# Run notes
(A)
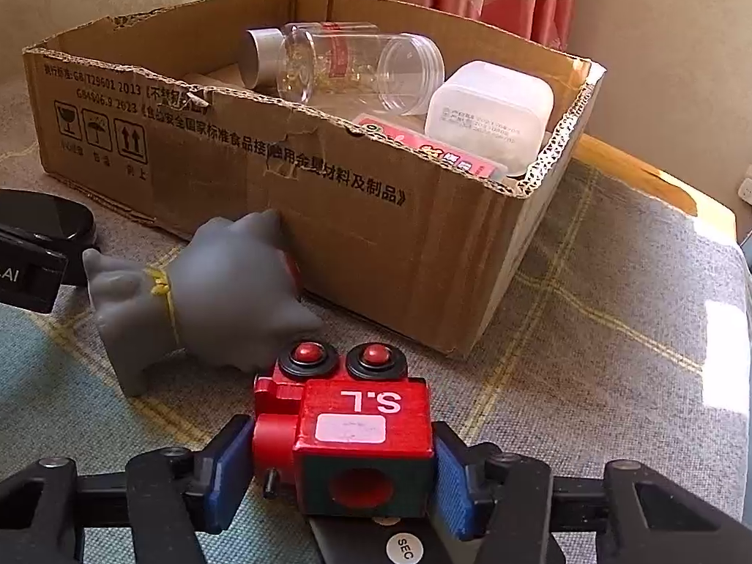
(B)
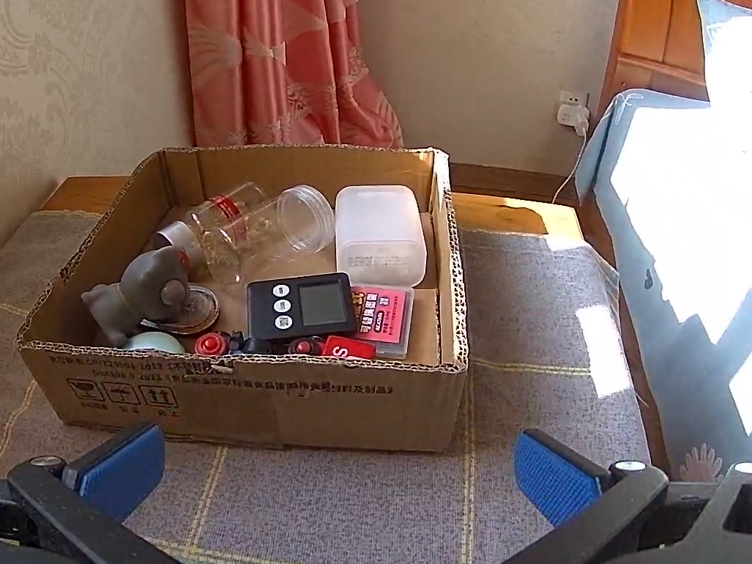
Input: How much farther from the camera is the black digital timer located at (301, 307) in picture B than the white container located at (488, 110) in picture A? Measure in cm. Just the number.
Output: 8.6
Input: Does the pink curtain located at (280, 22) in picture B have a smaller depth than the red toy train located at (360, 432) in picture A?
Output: No.
